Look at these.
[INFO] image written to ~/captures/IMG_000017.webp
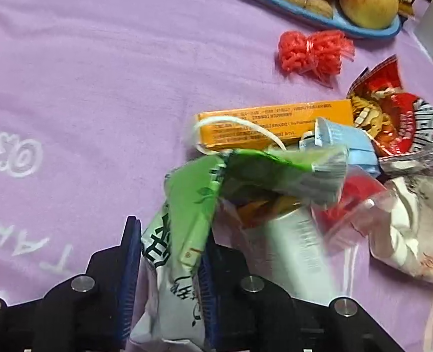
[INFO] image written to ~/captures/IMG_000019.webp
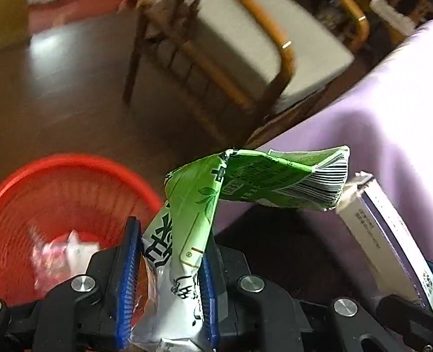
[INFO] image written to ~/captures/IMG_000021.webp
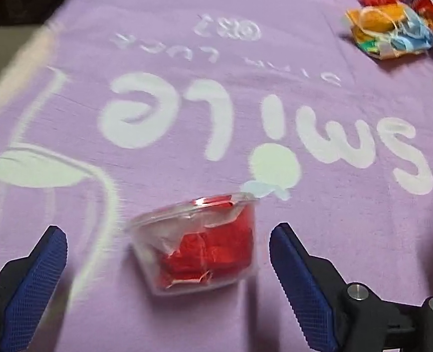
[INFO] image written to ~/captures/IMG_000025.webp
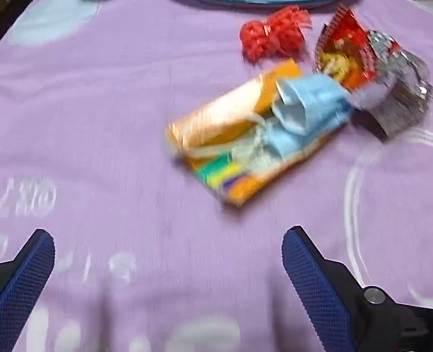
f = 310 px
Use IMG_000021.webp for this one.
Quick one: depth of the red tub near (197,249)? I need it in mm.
I'd estimate 105 mm.
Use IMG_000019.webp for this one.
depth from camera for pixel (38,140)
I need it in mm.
That's 881 mm.
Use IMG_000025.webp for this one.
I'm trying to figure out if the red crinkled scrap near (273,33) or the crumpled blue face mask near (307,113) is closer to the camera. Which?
Should be the crumpled blue face mask.
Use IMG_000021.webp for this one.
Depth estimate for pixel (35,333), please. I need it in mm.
108 mm or so.
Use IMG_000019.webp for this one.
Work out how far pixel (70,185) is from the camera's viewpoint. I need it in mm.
About 343 mm.
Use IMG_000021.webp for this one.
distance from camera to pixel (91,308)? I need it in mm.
Looks like 121 mm.
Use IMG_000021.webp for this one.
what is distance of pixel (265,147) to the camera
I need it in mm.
That's 185 mm.
